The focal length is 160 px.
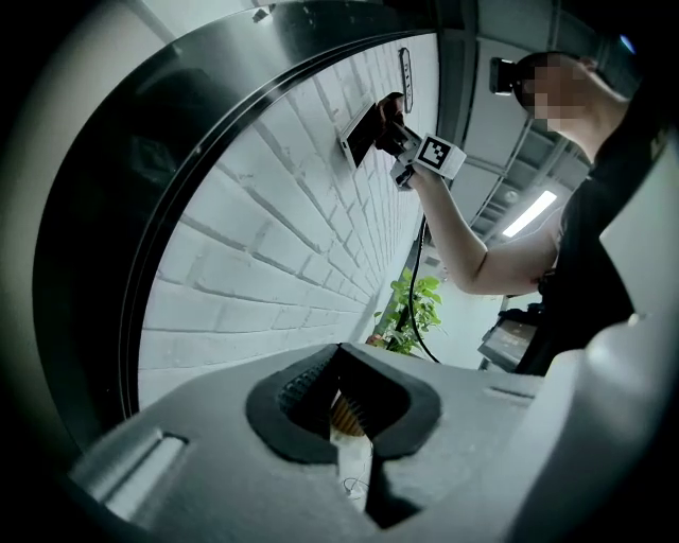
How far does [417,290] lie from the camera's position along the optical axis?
4.772 feet

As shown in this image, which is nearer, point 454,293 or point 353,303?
point 353,303

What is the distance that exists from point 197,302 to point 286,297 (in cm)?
17.1

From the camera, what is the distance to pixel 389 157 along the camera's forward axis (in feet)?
1.608

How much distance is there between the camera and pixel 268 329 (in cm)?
29.6

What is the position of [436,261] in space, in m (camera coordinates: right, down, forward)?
(2.494, -0.229, 3.780)

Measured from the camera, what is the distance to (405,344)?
1233 millimetres

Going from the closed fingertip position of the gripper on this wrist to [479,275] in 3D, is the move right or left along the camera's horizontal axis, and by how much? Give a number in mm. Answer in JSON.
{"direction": "right", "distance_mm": 290}

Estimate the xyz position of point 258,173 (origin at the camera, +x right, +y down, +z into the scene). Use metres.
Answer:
(-0.098, -0.117, 0.163)

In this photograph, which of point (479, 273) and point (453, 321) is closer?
point (479, 273)

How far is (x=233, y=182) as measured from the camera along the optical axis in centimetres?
14.4

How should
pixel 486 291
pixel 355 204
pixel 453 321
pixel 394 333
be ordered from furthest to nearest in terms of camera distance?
pixel 453 321 > pixel 394 333 > pixel 355 204 > pixel 486 291

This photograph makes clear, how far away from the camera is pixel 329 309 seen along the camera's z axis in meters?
0.543

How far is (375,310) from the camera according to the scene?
5.492ft

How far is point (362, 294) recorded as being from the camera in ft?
2.952

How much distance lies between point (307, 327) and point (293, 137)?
442 mm

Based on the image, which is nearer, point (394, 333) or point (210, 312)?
point (210, 312)

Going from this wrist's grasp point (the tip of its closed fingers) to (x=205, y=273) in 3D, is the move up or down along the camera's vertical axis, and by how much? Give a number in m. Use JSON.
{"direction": "up", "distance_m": 0.050}

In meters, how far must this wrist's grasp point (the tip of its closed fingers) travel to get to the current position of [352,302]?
0.691

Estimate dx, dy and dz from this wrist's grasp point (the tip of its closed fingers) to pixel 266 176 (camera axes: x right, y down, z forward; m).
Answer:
(-0.100, -0.172, 0.065)

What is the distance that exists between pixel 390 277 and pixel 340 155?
1720 millimetres

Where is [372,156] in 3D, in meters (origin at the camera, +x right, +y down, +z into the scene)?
(0.090, -0.315, 0.383)

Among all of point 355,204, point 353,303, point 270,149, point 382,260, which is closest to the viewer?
point 270,149

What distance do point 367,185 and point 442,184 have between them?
209 millimetres

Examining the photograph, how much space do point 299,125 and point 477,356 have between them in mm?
5173

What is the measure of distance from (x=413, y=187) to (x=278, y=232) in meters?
0.316

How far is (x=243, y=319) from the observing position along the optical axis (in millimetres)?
229
